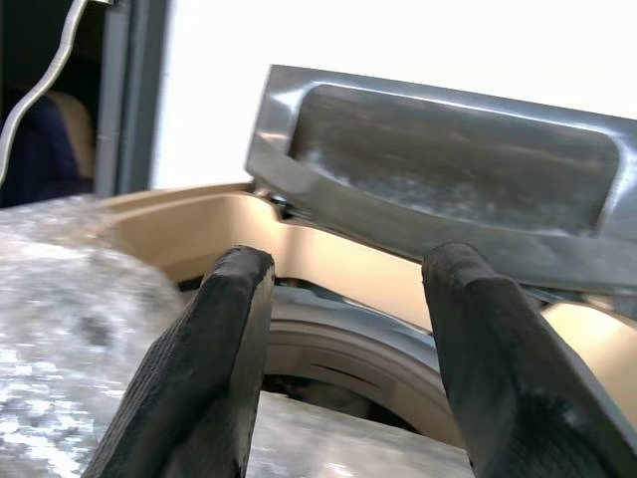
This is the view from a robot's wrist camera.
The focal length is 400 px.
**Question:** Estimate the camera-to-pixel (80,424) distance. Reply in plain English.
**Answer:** The depth of pixel (80,424) is 13.7 cm.

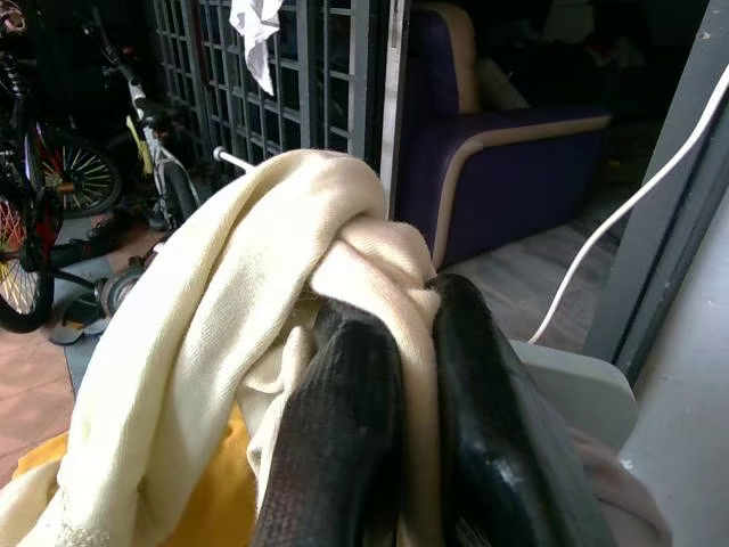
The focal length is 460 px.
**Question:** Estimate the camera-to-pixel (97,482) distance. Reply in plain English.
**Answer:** The depth of pixel (97,482) is 9.0 cm.

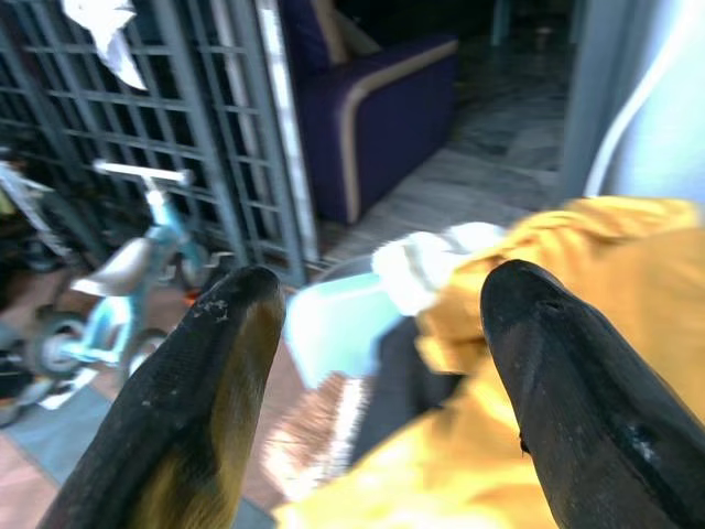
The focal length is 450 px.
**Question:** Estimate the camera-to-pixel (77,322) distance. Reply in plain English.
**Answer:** The depth of pixel (77,322) is 98.5 cm.

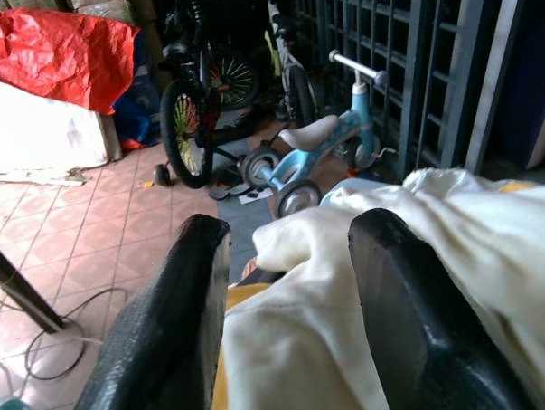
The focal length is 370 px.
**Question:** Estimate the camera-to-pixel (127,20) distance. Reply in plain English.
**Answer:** The depth of pixel (127,20) is 150.8 cm.

